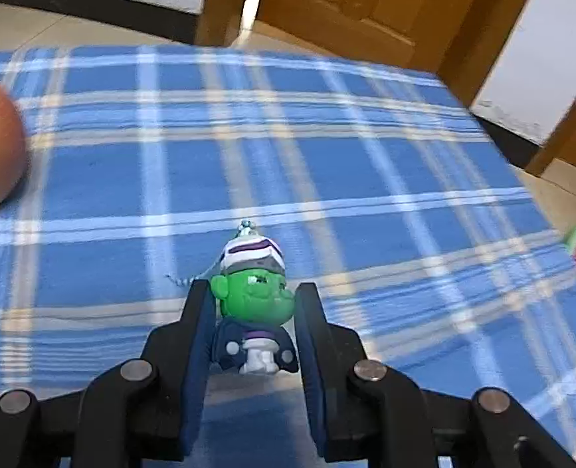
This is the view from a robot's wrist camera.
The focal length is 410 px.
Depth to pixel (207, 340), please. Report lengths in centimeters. In this image, the depth of pixel (207, 340) is roughly 10.4 centimetres.
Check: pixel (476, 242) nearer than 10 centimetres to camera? no
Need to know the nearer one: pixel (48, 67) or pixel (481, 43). Between pixel (481, 43) and pixel (48, 67), the nearer to the camera turns out to be pixel (48, 67).
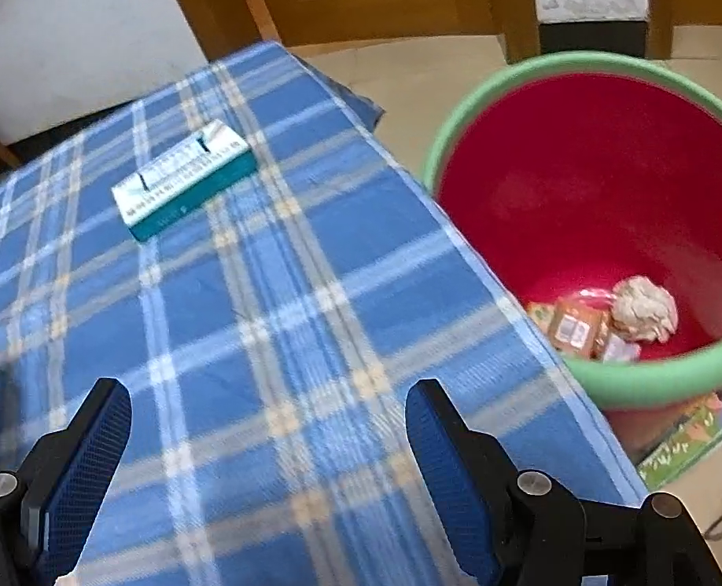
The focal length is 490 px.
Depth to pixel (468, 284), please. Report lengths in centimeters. In this image, the depth of pixel (468, 284) is roughly 20.4 centimetres.
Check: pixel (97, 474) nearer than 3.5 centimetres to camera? no
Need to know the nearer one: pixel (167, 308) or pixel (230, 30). Between pixel (230, 30) and pixel (167, 308), the nearer to the camera turns out to be pixel (167, 308).
